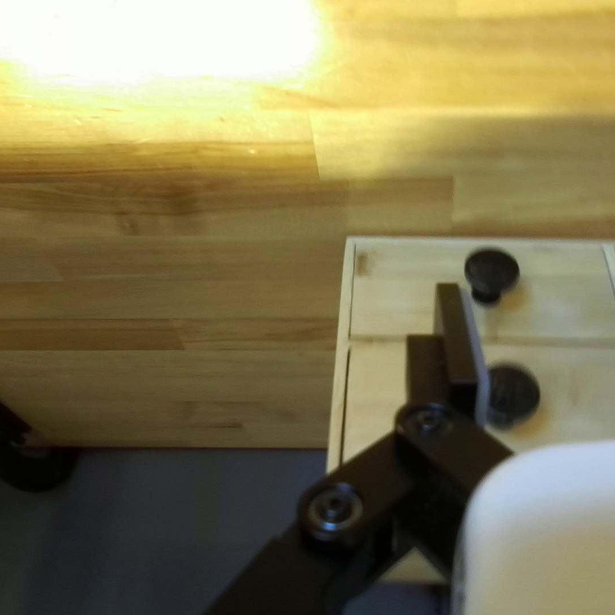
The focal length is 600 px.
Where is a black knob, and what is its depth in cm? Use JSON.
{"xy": [492, 272], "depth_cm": 32.7}
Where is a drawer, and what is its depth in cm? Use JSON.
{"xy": [557, 308], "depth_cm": 32.6}
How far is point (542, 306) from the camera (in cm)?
32.7
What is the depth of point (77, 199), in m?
0.363
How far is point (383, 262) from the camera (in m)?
0.354
